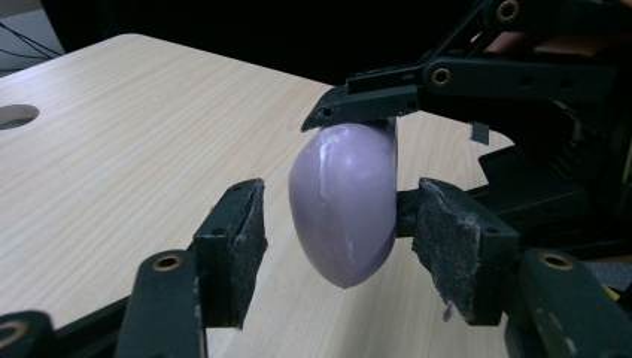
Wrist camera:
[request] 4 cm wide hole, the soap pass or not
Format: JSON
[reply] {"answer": true}
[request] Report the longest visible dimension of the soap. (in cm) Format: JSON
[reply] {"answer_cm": 4.1}
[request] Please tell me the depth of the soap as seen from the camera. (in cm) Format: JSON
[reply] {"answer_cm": 7.2}
